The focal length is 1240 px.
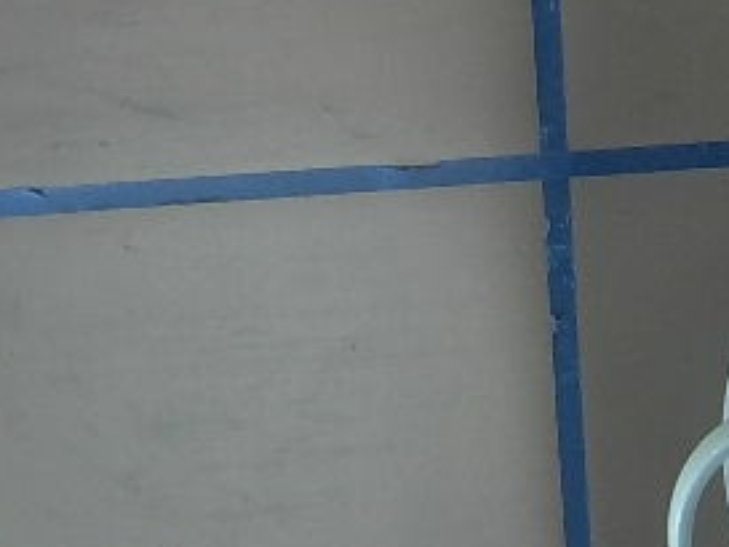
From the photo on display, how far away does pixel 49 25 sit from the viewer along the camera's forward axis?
1.460 ft

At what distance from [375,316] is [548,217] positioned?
0.075 metres

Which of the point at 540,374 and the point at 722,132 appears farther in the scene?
the point at 540,374

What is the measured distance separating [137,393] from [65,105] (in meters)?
0.113

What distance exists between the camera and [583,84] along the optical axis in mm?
432

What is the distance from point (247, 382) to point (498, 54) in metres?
0.157

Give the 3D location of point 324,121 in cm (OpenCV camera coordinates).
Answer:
(-1.5, -5.5, 44.6)

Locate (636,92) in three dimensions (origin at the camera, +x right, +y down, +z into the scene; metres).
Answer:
(0.097, -0.064, 0.431)

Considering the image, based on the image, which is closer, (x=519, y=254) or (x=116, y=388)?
(x=519, y=254)

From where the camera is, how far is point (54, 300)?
47.7cm

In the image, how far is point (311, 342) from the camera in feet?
1.550

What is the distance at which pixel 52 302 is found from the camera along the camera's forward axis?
1.567 ft

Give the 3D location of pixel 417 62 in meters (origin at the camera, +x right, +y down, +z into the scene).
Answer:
(0.019, -0.075, 0.436)

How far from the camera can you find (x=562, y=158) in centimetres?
44.1

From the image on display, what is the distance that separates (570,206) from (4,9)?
216 mm

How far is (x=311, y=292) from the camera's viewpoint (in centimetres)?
46.6

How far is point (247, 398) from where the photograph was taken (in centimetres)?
48.2

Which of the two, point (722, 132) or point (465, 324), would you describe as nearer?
point (722, 132)

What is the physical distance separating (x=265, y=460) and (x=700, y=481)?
0.650 ft

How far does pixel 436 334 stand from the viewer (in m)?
0.467

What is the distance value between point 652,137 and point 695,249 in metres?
0.045
